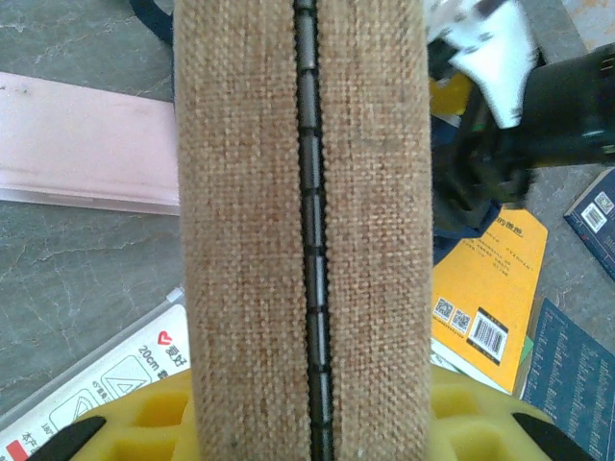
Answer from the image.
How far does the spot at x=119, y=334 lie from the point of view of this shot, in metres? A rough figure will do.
About 0.26 metres
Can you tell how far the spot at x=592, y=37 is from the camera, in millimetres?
About 672 millimetres
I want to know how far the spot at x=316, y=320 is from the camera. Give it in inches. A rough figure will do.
About 2 inches
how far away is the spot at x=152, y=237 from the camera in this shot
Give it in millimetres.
About 292 millimetres
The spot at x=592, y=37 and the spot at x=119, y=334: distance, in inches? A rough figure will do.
About 34 inches
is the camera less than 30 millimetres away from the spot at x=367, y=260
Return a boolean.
False
